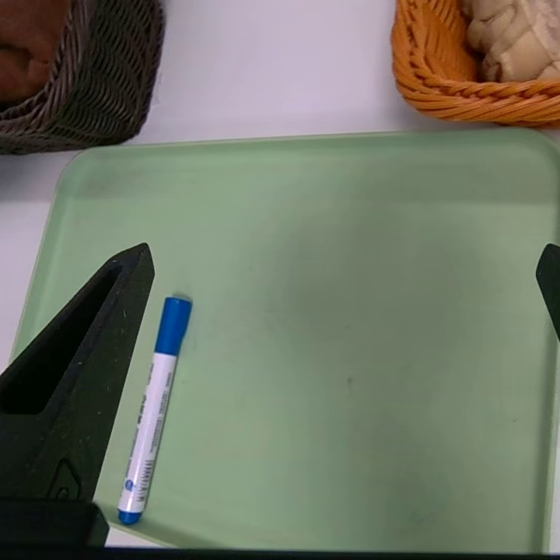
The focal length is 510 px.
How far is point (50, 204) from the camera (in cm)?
42.3
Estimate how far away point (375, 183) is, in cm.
33.0
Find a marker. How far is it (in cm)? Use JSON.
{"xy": [176, 312], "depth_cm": 34.1}
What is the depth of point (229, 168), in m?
0.379
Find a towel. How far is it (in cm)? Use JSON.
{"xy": [3, 45], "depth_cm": 33.8}
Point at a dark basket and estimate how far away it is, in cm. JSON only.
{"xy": [86, 111], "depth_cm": 35.5}
